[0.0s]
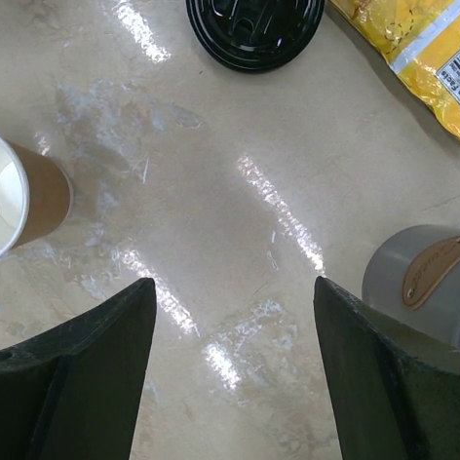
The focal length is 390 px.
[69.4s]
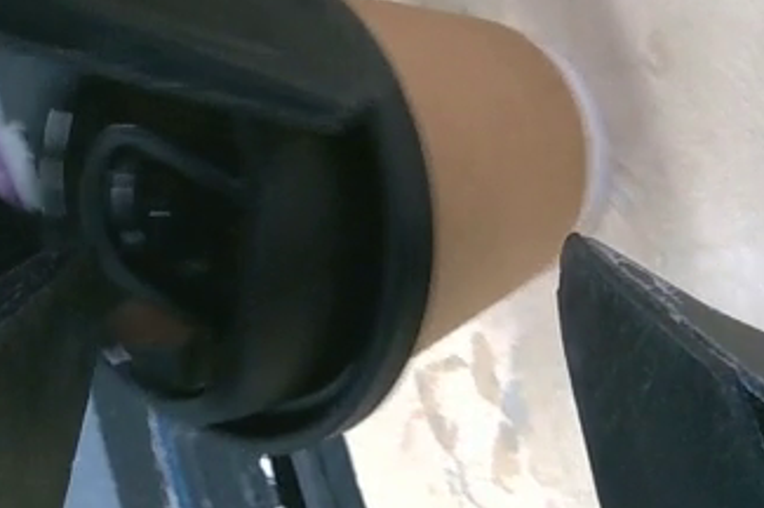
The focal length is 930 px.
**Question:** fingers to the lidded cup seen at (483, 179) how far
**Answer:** 0.033 m

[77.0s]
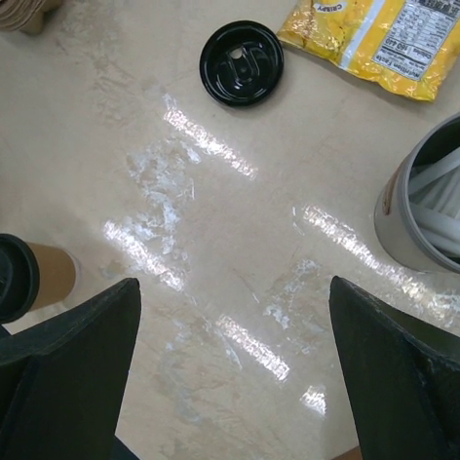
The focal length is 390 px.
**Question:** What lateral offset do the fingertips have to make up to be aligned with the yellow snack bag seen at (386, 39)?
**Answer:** Right 0.144 m

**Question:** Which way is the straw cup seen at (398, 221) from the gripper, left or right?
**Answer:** Right

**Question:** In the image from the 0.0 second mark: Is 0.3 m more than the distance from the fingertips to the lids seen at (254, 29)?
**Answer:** Yes

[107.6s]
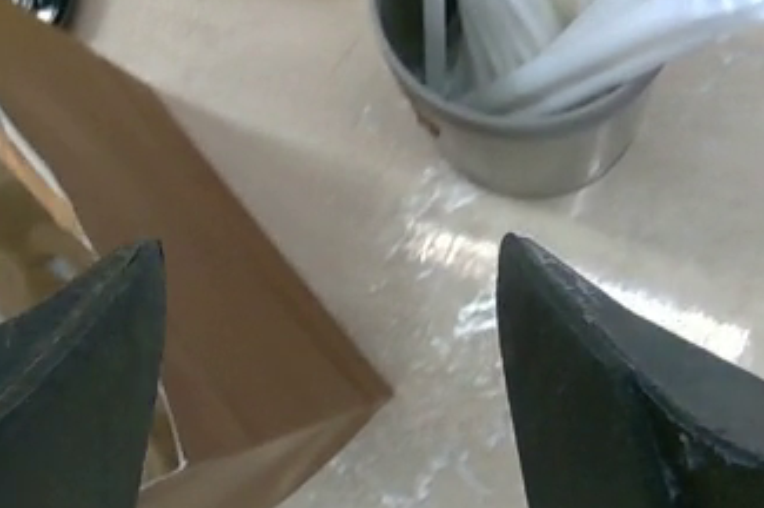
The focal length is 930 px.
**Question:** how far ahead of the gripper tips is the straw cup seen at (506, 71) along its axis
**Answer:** 0.171 m

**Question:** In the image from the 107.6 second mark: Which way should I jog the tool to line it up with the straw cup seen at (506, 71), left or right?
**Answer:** Right

